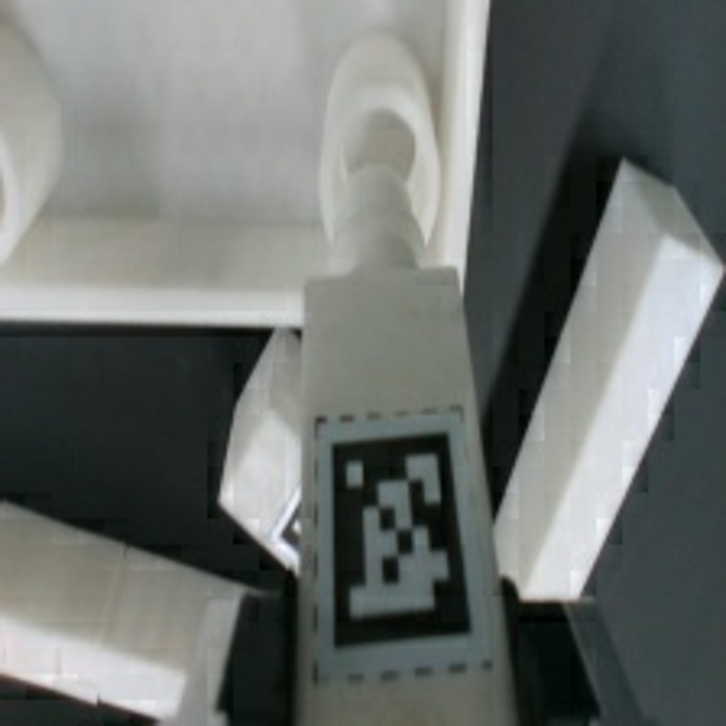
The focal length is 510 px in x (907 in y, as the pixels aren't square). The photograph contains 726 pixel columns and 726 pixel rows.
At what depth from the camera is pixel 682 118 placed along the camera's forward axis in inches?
6.47

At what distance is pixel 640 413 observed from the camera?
0.163 m

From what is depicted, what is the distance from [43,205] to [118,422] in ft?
0.204

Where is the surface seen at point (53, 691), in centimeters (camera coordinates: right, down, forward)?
(-15.9, 9.5, 25.9)

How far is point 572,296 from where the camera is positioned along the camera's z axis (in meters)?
0.185

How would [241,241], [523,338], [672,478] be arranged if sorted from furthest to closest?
1. [672,478]
2. [523,338]
3. [241,241]

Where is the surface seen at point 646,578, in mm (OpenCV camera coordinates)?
(127, 57, 234)

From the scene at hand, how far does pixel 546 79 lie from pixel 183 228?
119 mm

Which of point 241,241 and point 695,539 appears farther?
point 695,539

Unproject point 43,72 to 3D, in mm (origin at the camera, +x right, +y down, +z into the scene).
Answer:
(-98, -48, 154)

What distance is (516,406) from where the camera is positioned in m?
0.201

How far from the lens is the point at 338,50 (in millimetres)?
154

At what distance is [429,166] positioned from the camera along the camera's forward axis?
13.8 cm

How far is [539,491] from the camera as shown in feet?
0.618

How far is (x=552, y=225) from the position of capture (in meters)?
0.176

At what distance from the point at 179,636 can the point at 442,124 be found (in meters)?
0.157

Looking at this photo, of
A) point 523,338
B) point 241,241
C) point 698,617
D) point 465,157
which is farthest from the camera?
point 698,617

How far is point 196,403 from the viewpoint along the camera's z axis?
0.657ft

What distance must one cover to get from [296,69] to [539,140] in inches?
3.09

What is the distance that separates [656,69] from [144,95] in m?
0.158

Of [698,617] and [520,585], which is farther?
[698,617]

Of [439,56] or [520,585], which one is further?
[520,585]

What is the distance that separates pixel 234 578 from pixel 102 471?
6.1cm
